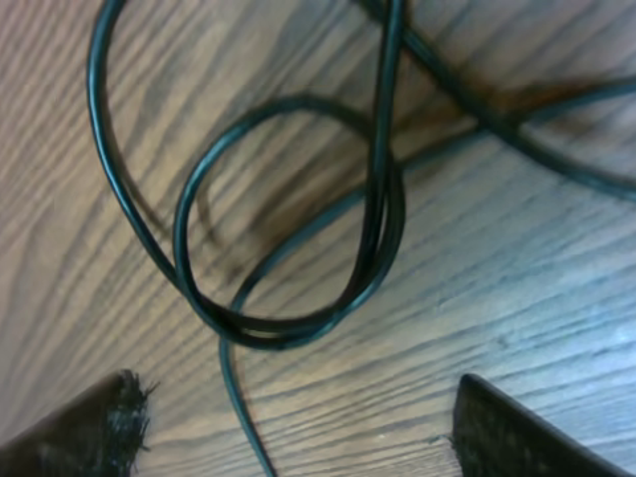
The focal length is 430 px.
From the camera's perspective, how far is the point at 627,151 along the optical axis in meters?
0.114

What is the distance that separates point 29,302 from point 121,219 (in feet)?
0.290

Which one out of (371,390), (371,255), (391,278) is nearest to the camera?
(371,255)

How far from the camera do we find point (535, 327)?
142mm

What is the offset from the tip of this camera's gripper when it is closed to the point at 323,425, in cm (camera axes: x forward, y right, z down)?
(9.5, 0.6, 4.8)

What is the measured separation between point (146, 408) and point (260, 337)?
70 mm

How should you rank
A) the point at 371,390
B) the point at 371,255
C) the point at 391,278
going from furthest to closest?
the point at 371,390, the point at 391,278, the point at 371,255

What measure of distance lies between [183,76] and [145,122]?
0.94 inches

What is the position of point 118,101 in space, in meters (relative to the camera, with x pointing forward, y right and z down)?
(0.149, -0.071, -0.049)

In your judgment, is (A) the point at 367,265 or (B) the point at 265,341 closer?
(A) the point at 367,265

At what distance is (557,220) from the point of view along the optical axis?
0.126 m

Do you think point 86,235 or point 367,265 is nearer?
point 367,265

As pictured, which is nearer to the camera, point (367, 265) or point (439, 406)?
point (367, 265)

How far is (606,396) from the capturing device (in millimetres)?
146

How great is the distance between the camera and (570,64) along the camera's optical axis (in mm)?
109

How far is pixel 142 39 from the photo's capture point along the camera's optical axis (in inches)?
5.40

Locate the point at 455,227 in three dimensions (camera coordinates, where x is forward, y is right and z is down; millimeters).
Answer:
(135, 43, -4)

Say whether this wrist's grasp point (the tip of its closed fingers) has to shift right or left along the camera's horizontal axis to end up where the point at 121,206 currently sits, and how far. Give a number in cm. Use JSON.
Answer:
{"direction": "left", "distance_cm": 7.4}

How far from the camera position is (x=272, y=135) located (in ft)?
0.457

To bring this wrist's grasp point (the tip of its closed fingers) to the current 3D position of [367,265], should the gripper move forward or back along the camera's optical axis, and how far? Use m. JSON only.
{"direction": "forward", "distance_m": 0.032}

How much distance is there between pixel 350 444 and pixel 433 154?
0.133 m

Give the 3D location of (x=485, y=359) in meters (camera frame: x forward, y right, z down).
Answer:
(0.153, 0.059, 0.043)

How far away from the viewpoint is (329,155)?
137 mm

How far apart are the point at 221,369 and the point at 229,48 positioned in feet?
0.440

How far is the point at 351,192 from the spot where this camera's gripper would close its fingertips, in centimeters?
6.8

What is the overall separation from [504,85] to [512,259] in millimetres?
52

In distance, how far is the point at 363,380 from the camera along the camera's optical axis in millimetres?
172
